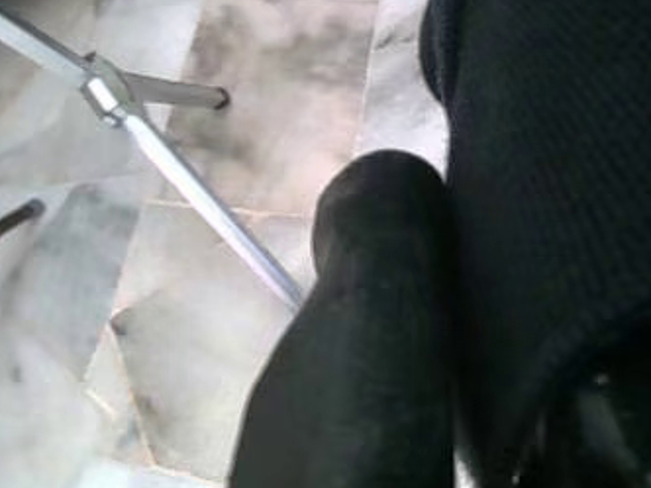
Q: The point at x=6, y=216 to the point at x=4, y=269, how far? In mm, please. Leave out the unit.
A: 95
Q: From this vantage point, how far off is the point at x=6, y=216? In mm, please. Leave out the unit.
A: 1073
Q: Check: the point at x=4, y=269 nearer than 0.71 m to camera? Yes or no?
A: No.
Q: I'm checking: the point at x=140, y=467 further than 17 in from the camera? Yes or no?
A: Yes.
